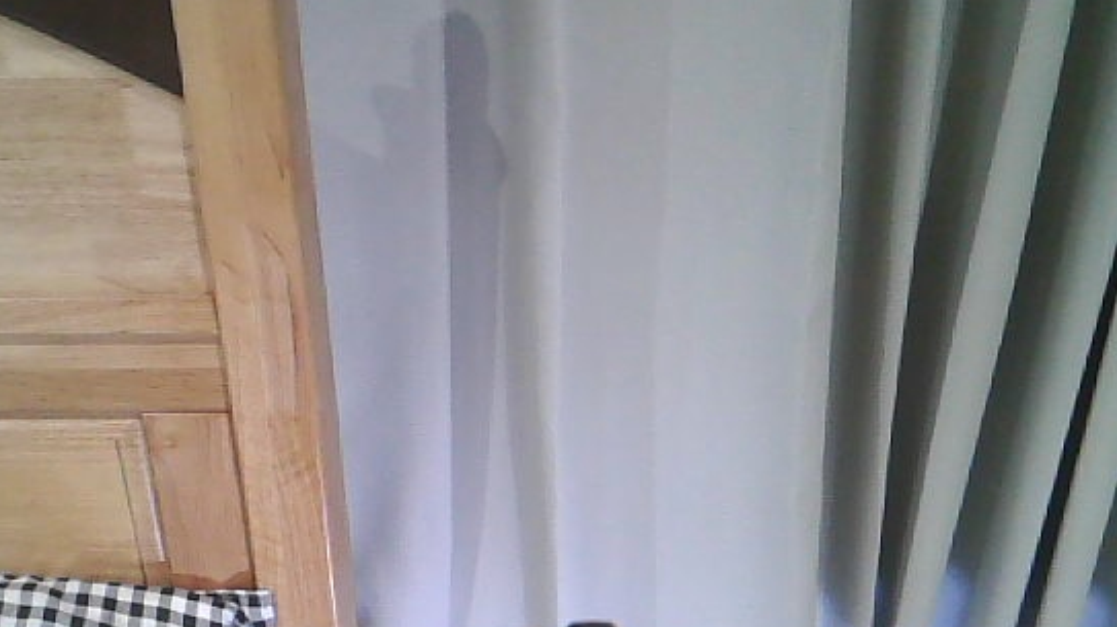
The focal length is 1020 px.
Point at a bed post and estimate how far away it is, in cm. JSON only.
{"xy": [237, 40], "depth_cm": 62.4}
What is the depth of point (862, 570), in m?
0.988
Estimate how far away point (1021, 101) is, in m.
0.823
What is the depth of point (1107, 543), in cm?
105.2
